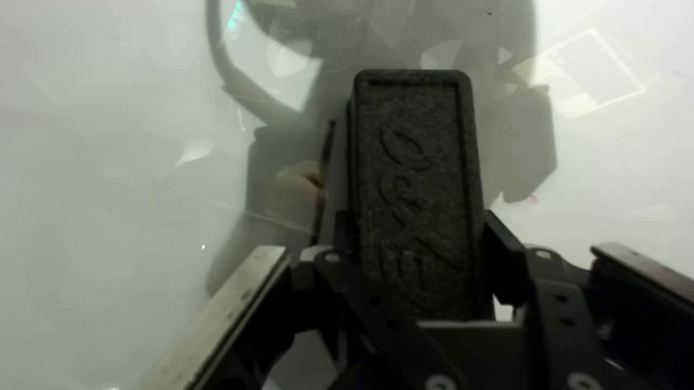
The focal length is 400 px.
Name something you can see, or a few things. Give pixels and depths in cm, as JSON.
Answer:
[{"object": "dark grey felt eraser", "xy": [417, 163], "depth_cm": 16.2}, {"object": "words", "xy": [323, 184], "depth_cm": 19.1}]

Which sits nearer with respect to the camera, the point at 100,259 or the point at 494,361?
the point at 494,361

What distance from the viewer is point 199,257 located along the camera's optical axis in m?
0.180

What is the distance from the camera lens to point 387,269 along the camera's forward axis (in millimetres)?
141

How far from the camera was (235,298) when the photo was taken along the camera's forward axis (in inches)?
4.02

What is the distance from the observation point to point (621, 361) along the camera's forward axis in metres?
0.111

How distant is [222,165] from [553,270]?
0.475 ft

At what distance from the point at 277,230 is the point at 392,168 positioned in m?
0.064

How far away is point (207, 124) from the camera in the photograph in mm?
190

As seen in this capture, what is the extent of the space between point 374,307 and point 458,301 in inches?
2.31

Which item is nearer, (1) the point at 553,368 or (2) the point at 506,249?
(1) the point at 553,368

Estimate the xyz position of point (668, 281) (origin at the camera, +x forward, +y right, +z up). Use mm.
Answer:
(106, 85, -23)

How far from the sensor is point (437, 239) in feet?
0.495

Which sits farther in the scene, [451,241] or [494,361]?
[451,241]

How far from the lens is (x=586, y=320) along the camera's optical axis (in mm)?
89

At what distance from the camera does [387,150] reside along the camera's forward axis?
0.161m

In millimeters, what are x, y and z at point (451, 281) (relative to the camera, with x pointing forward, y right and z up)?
(143, 38, -31)

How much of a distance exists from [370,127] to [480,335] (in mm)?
96
